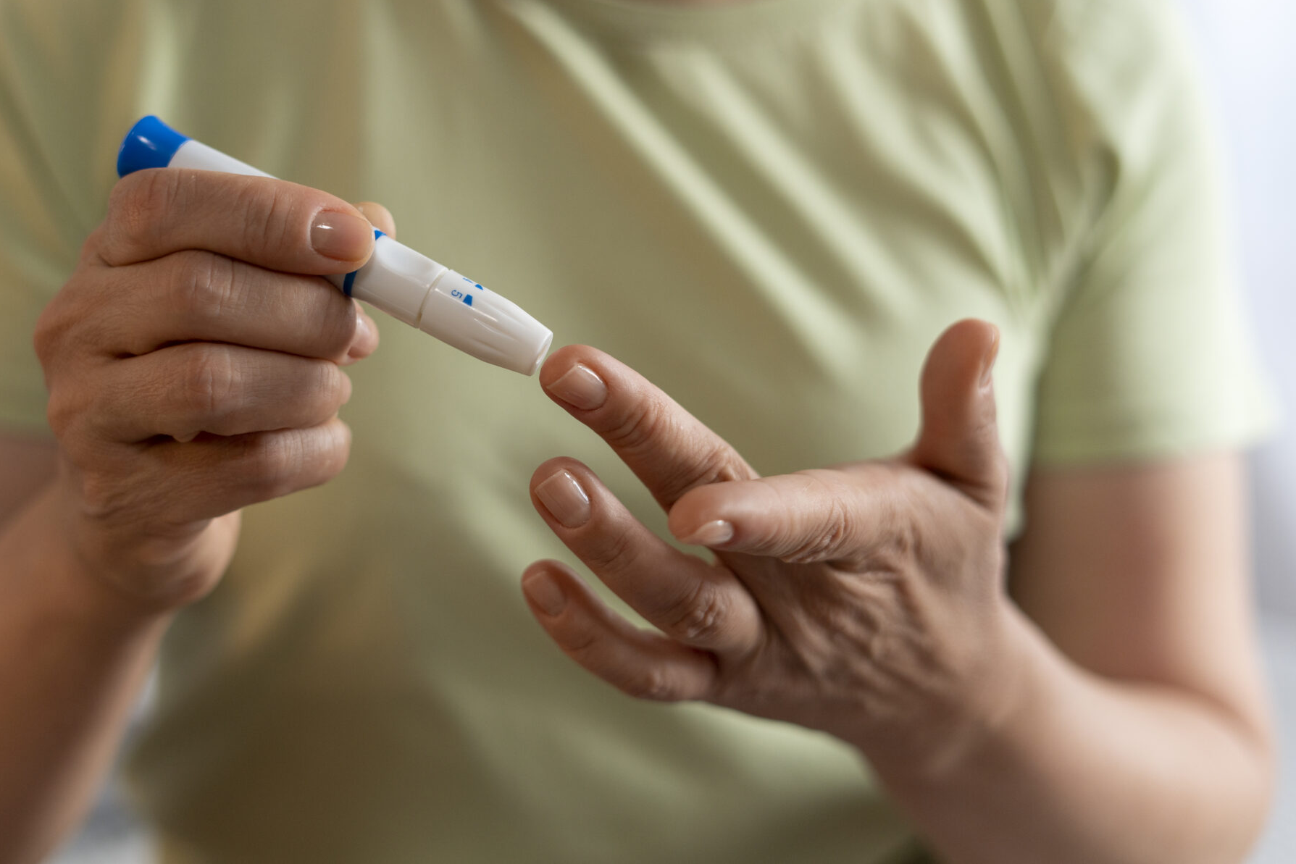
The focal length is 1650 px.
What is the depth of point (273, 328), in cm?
34.2
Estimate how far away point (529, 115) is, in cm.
49.2
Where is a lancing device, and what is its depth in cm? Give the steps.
Location: (384, 267)
Edges: (132, 131), (544, 356)
Apparent span = √((544 - 132)² + (356 - 131)²) = 469 px
Physical span ≈ 10.0 cm
Depth = focal length · physical span / apparent span = 1650 · 10.0 / 469 = 35.2 cm
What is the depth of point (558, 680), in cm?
48.1
